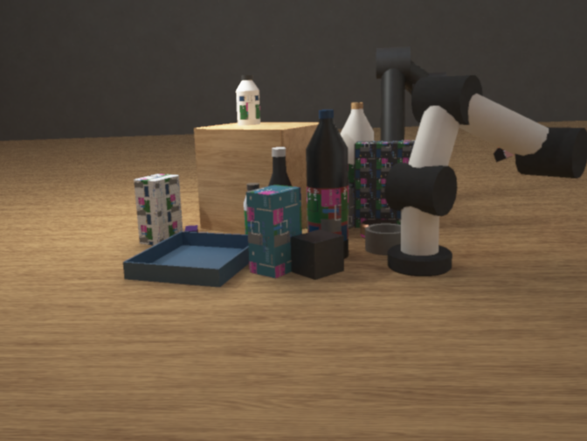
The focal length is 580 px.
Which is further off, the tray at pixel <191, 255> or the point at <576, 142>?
the tray at pixel <191, 255>
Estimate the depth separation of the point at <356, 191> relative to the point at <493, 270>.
0.34m
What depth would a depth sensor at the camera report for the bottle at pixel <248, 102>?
1.52m
